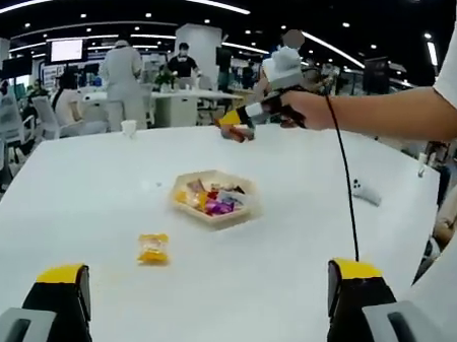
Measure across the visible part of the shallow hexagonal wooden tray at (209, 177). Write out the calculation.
Physical size ≈ 20.1 cm
Edge pixels: (173, 185), (253, 209)
Apparent size = √((253 − 173)² + (209 − 185)²) = 84 px
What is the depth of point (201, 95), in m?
3.05
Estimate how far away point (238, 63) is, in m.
5.62
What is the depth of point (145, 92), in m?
2.35
